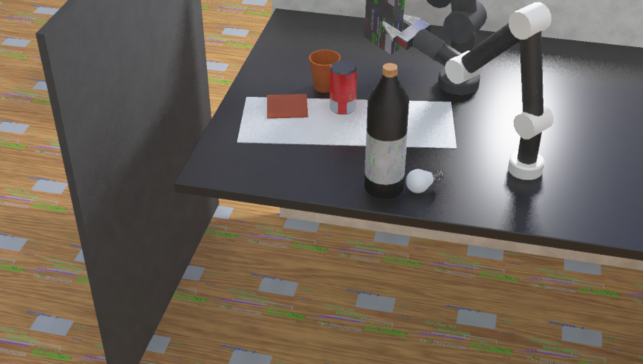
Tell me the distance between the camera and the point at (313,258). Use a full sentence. Judging by eye, the point at (313,258) is 3.08 meters from the camera.
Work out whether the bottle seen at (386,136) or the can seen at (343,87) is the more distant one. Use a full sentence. Of the bottle seen at (386,136) and the can seen at (343,87), the one with the larger depth is the can.
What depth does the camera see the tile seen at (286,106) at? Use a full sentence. The tile seen at (286,106) has a depth from the camera of 2.32 meters.
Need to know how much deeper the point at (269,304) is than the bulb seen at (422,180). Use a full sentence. The point at (269,304) is more remote from the camera than the bulb seen at (422,180) by 0.90 meters.
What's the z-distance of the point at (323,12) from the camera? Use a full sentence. Looking through the camera, the point at (323,12) is about 2.72 meters away.
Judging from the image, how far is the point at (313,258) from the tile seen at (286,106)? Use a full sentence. The actual distance between the point at (313,258) and the tile seen at (286,106) is close to 0.89 meters.
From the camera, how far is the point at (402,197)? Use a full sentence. The point at (402,197) lies at roughly 2.04 meters from the camera.
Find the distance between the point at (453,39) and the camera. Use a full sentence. The point at (453,39) appears at a camera distance of 2.29 meters.
